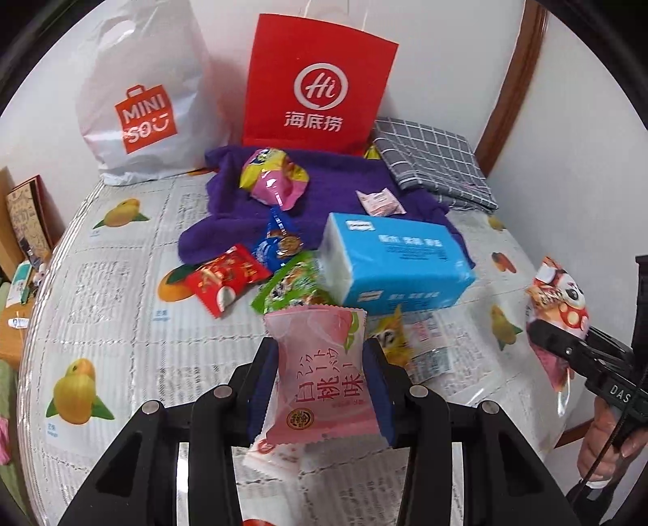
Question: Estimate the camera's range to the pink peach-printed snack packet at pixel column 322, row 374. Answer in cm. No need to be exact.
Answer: 11 cm.

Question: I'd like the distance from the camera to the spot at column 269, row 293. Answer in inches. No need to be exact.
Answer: 8 in.

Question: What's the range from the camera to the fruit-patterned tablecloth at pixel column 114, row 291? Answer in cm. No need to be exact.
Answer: 19 cm.

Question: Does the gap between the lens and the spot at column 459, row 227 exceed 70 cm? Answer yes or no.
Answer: No.

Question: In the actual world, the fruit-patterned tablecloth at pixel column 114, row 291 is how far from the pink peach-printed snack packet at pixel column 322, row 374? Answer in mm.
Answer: 228 mm.

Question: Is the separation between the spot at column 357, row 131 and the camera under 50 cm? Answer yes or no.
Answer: Yes.

